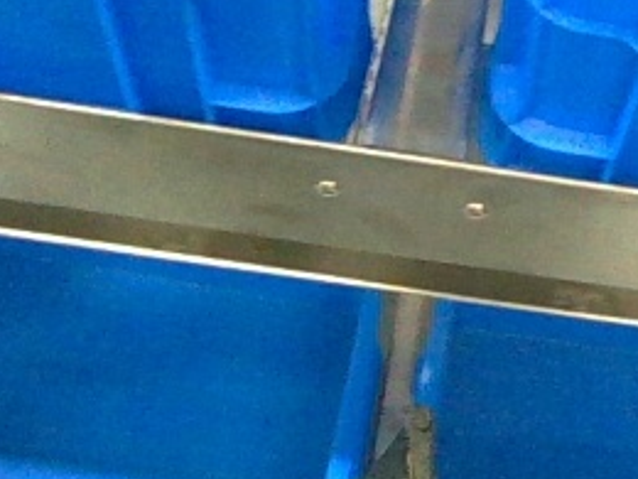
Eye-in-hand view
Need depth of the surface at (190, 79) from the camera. Roughly 337 mm.
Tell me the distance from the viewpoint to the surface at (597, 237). The depth is 336 mm.
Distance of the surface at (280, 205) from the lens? I'd estimate 363 mm.
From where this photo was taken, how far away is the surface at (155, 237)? Depth: 388 mm.
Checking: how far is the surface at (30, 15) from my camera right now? I'd estimate 330 mm.
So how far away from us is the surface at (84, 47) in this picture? Its depth is about 336 mm.
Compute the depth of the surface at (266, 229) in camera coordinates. Depth: 377 mm.
